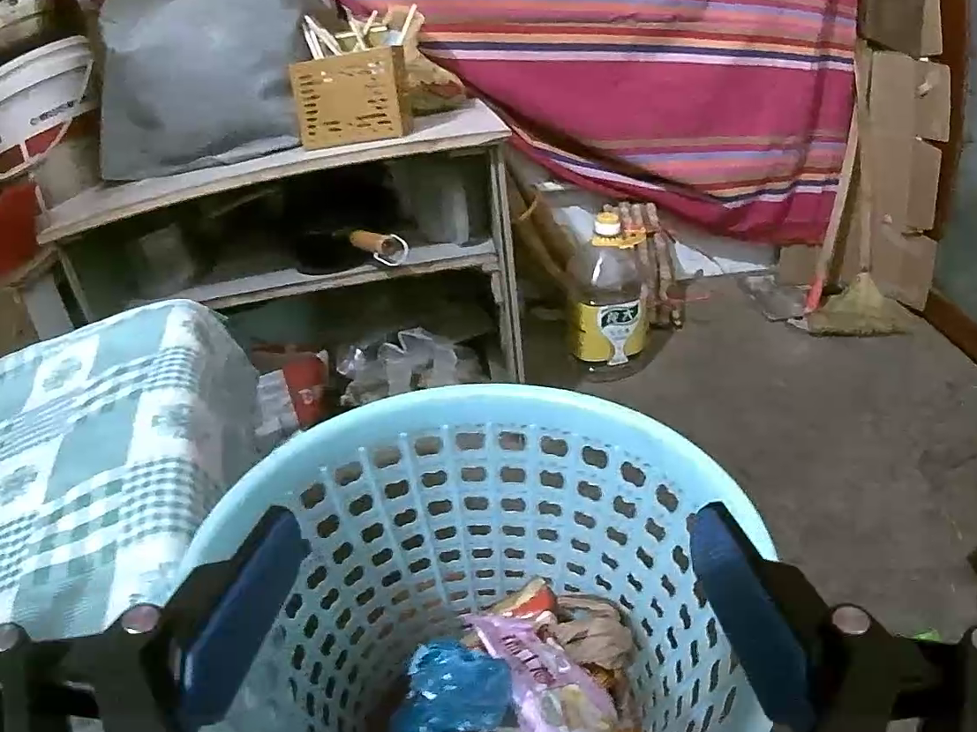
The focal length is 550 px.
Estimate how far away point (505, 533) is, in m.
0.336
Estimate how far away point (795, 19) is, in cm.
93.9
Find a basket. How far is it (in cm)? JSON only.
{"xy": [429, 503], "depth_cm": 31.9}
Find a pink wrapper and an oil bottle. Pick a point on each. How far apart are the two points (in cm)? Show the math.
Pink wrapper: at (567, 714), depth: about 22.7 cm
Oil bottle: at (605, 308), depth: about 102.8 cm
Gap across the image: about 32.5 cm
Depth gap = 102.8 - 22.7 = 80.1 cm
Distance = sqrt(gap across the image^2 + depth gap^2) = sqrt(32.5^2 + 80.1^2) = 86.4 cm
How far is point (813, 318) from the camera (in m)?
1.207
